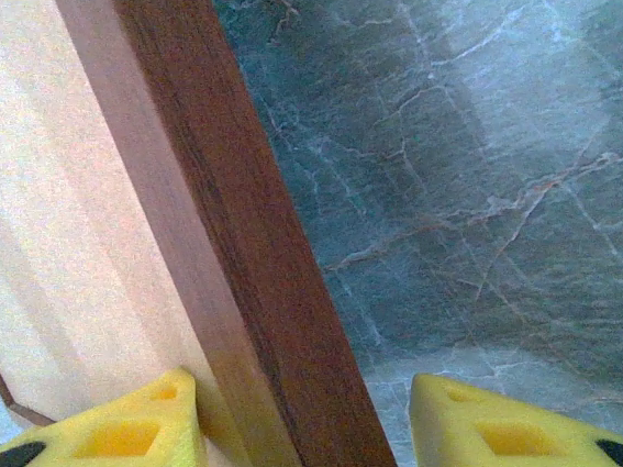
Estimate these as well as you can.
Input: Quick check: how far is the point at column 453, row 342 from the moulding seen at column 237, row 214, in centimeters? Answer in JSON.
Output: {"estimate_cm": 6.8}
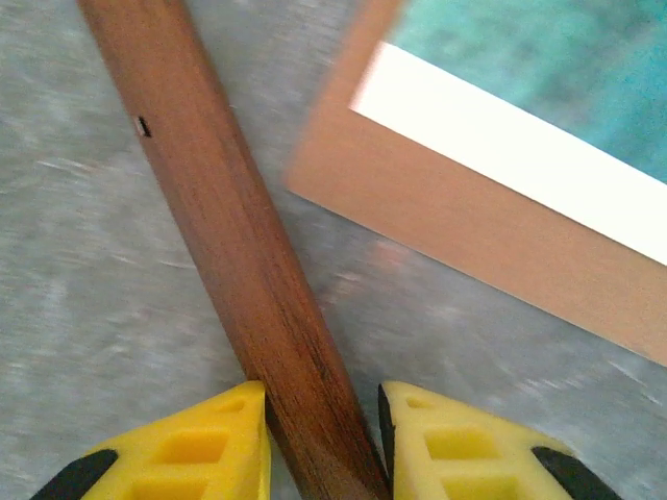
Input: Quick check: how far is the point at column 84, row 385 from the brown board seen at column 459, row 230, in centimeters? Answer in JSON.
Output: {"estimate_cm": 9.5}
